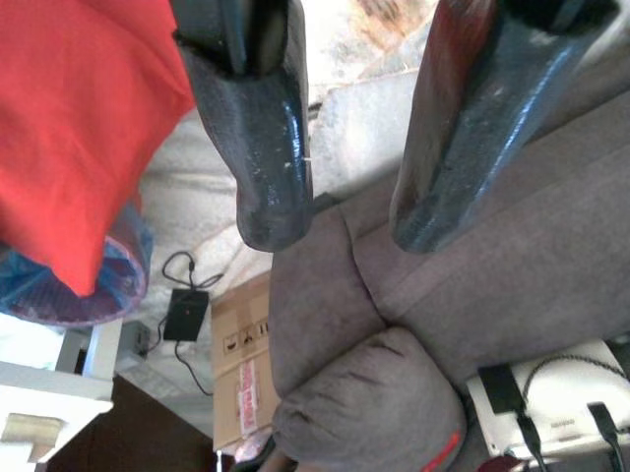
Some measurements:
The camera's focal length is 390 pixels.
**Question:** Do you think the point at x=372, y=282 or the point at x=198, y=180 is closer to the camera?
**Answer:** point at x=372, y=282

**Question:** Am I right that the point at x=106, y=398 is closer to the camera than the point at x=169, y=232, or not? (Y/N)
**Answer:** Y

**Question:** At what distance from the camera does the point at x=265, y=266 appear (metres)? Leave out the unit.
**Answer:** 1.113

